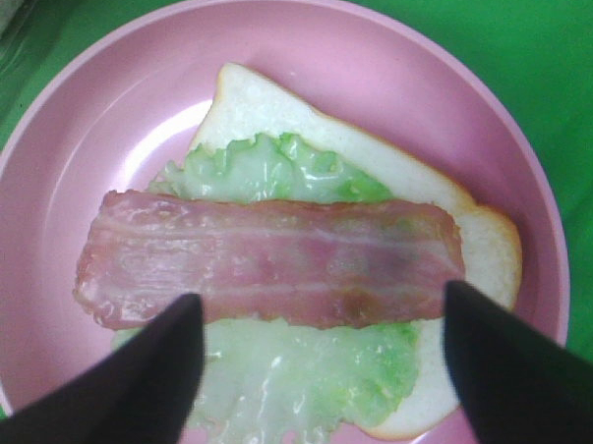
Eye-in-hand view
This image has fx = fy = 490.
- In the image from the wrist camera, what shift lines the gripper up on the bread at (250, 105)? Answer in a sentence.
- The planar move that aligns the end effector with the bread at (250, 105) is 2.2 cm left and 3.9 cm up.
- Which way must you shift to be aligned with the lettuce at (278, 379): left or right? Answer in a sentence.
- For alignment with the lettuce at (278, 379), the direction of travel is left.
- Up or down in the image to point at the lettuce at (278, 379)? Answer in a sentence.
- As shown by the wrist cam, the gripper reaches the lettuce at (278, 379) in aim by moving down.
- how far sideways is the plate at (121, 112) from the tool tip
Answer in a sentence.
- Measured sideways from the fingers, the position of the plate at (121, 112) is 7.3 cm left.
